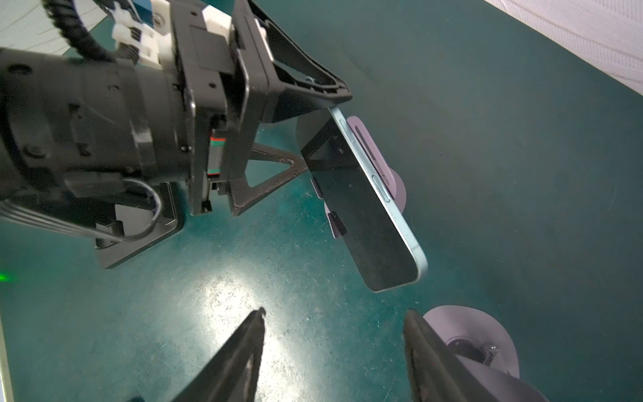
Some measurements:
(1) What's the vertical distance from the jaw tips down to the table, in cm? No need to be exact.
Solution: 14cm
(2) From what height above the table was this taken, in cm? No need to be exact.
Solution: 24cm
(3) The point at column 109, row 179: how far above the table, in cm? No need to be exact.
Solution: 17cm
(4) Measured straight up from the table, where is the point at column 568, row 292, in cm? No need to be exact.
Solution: 0cm
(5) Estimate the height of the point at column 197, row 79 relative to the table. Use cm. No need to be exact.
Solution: 18cm
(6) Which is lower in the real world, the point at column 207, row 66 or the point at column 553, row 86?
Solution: the point at column 553, row 86
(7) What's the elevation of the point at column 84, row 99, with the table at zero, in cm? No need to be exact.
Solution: 18cm
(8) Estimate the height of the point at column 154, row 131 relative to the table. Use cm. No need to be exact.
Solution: 17cm
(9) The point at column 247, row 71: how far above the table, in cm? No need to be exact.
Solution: 17cm
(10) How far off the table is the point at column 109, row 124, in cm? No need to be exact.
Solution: 18cm
